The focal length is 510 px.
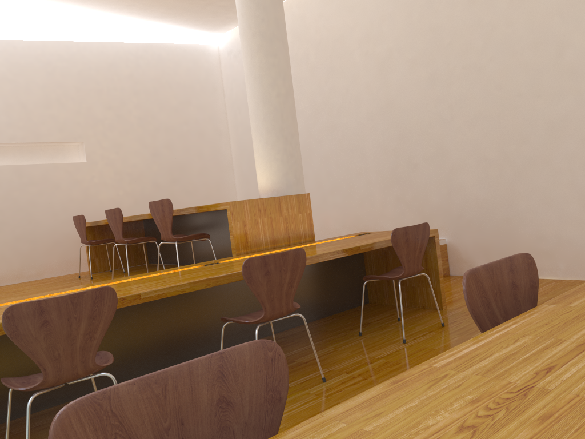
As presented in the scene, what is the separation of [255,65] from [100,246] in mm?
3045

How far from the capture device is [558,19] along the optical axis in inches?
163

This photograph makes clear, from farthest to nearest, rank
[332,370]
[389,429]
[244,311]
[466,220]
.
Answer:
[466,220] → [244,311] → [332,370] → [389,429]

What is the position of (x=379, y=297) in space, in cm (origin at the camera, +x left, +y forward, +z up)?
(-72, 422, -65)

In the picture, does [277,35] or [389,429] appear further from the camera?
[277,35]

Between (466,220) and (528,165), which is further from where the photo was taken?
(466,220)

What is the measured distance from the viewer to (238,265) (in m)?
2.89

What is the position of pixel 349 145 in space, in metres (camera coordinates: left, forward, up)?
(-0.68, 6.02, 0.88)

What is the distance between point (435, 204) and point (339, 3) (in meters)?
2.62

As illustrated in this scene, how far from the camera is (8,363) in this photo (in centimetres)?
256

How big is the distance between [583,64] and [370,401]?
4.20 meters

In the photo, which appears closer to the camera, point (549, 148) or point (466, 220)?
point (549, 148)

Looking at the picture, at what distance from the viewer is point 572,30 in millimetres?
4055

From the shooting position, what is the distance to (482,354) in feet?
3.04

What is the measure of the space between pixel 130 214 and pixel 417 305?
14.3 feet

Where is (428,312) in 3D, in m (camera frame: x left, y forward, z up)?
(-1.00, 3.75, -0.69)

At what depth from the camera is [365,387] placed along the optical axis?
2430 millimetres

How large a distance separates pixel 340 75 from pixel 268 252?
3247mm

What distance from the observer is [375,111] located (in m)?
5.67

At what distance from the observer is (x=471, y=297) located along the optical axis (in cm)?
127

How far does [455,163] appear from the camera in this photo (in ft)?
16.3

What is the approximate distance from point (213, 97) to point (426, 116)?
374cm

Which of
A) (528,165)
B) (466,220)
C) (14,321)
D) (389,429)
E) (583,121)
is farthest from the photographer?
(466,220)
